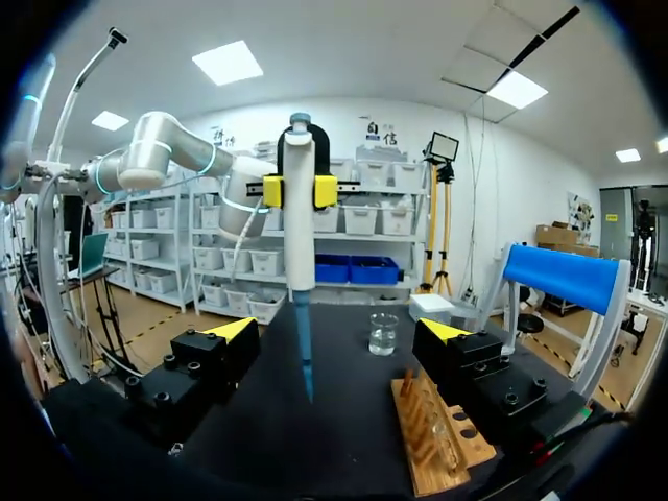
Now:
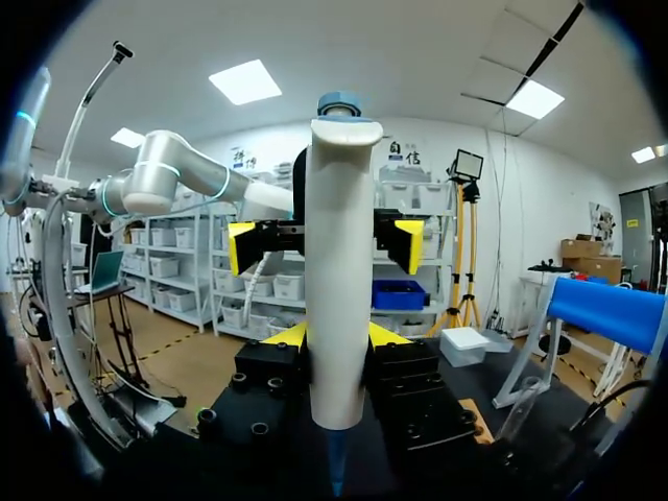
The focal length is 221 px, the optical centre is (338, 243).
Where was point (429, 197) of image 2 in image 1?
[404, 176]
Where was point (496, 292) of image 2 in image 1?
[469, 271]
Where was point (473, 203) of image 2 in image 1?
[447, 183]
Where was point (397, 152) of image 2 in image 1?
[374, 133]
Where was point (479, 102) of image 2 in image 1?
[459, 88]
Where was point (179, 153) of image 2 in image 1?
[171, 132]
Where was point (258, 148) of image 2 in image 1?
[237, 127]
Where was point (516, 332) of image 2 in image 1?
[490, 311]
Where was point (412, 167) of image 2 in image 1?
[389, 147]
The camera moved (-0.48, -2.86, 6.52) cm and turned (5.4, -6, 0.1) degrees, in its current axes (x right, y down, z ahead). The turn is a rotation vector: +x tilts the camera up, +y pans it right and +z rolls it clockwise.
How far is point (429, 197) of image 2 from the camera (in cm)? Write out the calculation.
Match in image 1: (404, 176)
Lens distortion: too large to triangulate
Depth ≈ 175.2 cm
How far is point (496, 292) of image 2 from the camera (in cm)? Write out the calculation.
Match in image 1: (469, 271)
Lens distortion: too large to triangulate
Depth ≈ 208.4 cm
